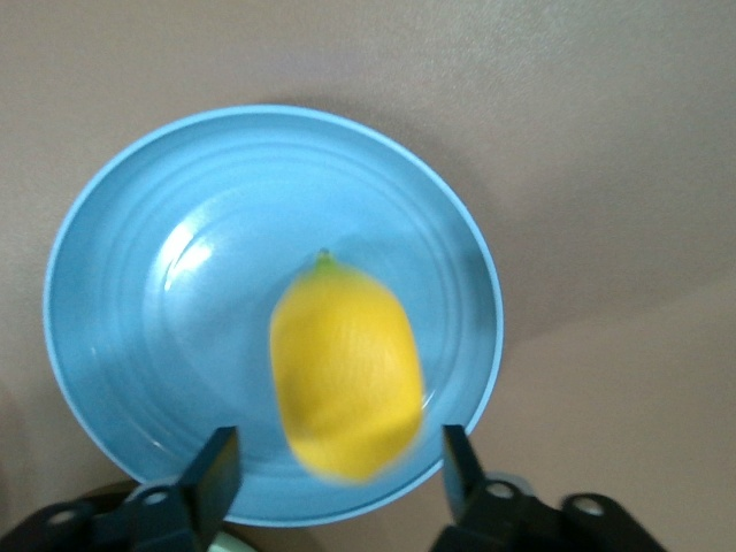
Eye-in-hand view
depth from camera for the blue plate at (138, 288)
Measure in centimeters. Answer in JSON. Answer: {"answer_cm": 21.2}
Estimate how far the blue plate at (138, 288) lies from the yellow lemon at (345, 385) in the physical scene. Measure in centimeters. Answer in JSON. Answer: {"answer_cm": 11.3}
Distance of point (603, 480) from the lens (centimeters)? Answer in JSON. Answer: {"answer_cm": 26.8}
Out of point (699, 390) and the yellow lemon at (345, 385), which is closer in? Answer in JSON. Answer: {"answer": "yellow lemon at (345, 385)"}
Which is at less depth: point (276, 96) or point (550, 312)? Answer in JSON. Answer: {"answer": "point (276, 96)"}
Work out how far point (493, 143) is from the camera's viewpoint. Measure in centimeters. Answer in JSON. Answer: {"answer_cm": 20.8}
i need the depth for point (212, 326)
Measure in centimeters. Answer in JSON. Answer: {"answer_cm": 22.3}
